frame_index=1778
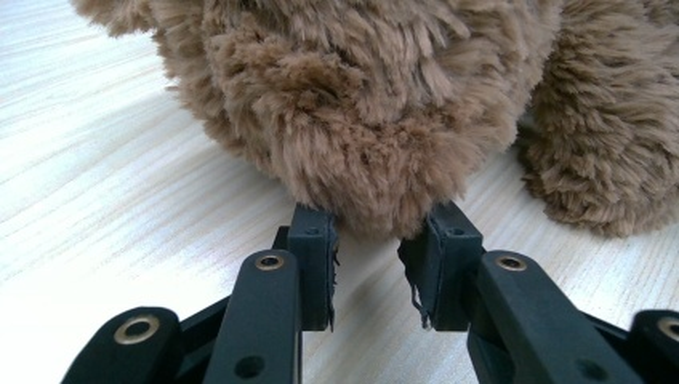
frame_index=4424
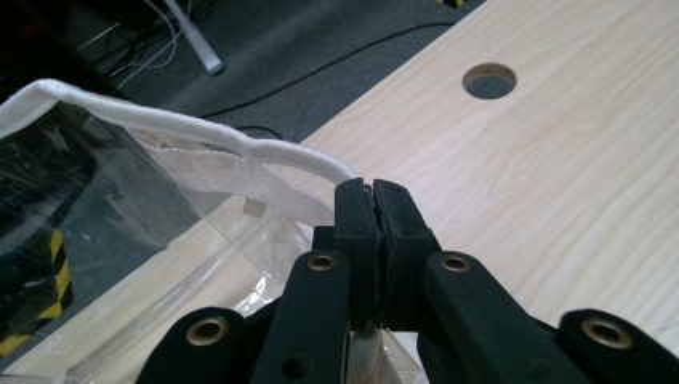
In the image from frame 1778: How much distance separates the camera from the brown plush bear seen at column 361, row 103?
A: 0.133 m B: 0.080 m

B

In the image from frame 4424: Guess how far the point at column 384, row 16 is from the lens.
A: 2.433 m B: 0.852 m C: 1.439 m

C

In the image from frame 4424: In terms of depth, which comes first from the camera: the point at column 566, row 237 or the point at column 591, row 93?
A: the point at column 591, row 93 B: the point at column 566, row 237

B

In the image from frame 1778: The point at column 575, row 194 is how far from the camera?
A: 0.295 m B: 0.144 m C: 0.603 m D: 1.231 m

B

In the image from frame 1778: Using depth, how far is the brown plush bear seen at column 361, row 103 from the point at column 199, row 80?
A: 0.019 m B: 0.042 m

B

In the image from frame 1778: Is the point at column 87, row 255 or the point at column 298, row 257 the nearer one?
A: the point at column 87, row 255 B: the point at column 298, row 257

B

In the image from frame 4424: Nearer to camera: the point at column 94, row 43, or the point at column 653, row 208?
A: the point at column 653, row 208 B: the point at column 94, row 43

A

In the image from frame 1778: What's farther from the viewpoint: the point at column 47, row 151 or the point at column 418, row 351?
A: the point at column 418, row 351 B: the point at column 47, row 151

B

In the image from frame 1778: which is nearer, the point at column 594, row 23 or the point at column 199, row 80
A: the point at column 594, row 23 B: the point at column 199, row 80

B

